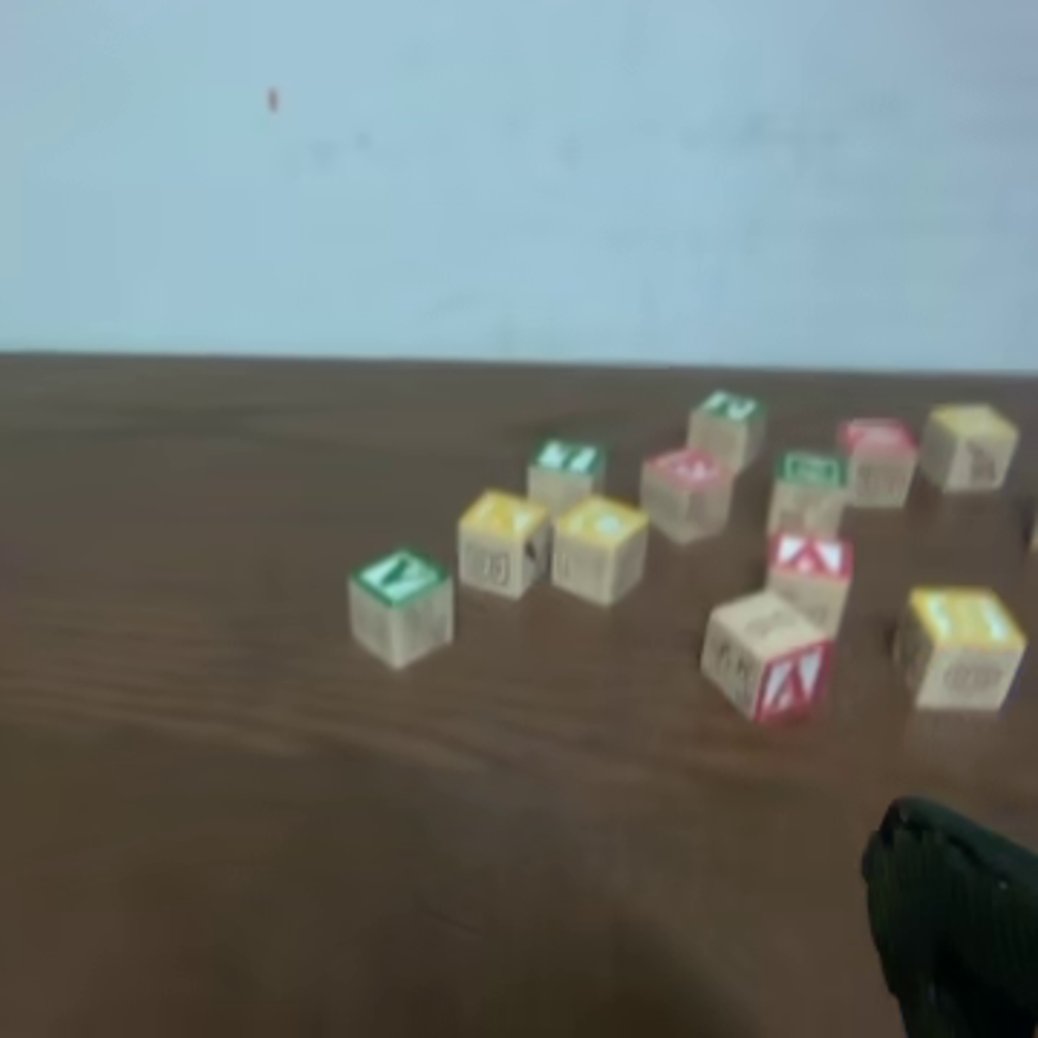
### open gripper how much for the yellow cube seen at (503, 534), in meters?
0.038 m.

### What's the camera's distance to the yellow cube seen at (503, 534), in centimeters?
38.5 cm.

